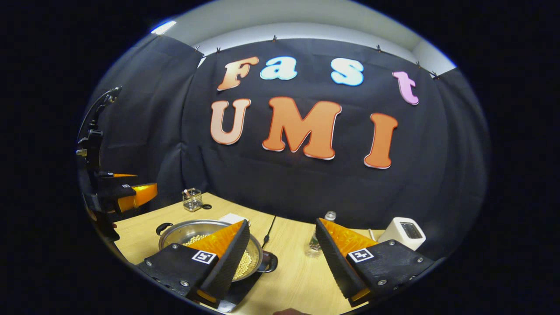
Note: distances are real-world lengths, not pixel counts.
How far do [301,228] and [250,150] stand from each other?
51.9 cm

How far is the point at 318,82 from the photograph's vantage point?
0.592m

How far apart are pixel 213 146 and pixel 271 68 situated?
0.633m

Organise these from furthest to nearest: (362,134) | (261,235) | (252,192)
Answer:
(252,192), (362,134), (261,235)

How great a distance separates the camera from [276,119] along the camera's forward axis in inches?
26.55

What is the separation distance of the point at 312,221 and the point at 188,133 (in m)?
1.016

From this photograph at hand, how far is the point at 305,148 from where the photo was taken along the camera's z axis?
66.5 cm

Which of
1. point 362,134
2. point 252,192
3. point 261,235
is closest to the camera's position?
point 261,235

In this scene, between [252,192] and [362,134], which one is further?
[252,192]

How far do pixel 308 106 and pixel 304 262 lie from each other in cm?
74.8

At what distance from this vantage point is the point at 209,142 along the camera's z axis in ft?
2.615

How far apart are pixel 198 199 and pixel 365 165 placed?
82.8 cm

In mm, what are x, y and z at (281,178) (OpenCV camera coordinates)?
(1, 104, 721)

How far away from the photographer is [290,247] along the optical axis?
43.0 cm

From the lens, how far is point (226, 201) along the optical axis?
0.741 metres

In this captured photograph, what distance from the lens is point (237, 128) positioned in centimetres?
73.1

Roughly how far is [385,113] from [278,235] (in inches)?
32.24

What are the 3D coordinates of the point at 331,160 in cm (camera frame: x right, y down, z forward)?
(24.5, -0.1, 64.2)

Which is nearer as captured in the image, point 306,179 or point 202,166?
point 306,179

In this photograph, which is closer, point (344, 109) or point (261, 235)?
point (261, 235)

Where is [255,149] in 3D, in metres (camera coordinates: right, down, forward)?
(-0.135, -0.067, 0.728)

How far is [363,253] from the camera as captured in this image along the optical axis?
0.059 metres

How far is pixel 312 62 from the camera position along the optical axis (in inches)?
22.69
